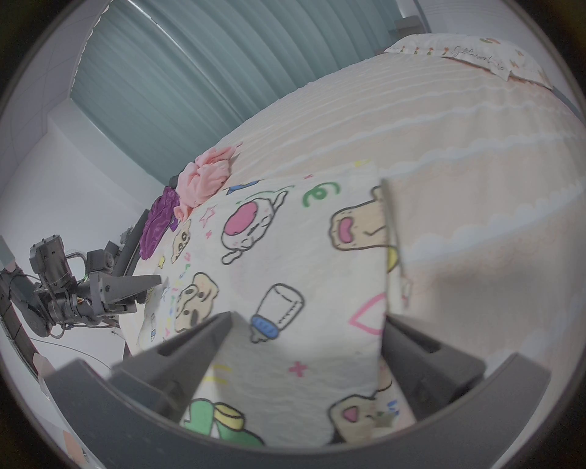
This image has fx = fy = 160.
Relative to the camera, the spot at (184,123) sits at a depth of 49.5 in.
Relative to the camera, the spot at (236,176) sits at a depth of 12.5 in.
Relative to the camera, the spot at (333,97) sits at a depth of 12.4 in.
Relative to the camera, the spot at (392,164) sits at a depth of 4.8 in.
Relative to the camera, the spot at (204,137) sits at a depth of 55.7 in.
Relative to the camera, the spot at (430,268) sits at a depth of 2.8 in.
